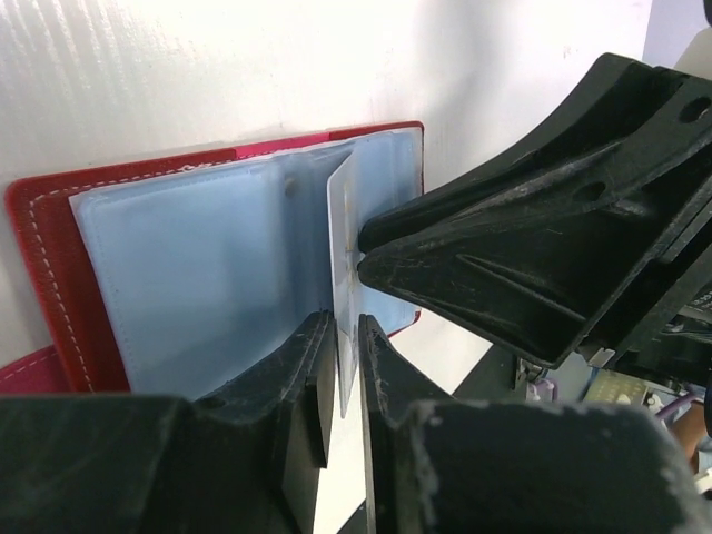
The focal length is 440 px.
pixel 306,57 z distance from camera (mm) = 147
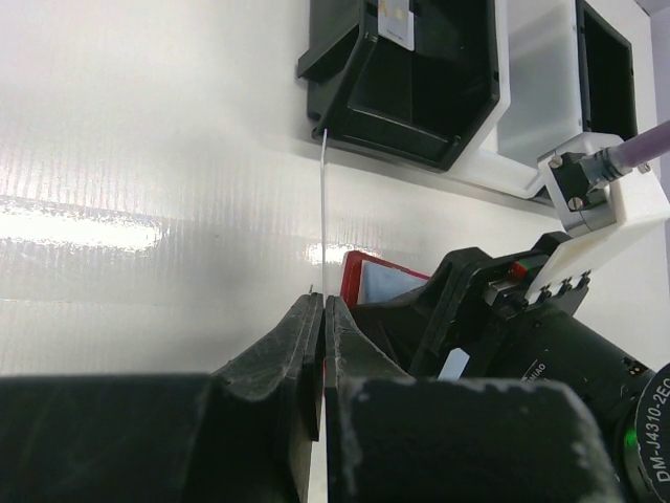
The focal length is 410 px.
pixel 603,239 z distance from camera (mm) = 165
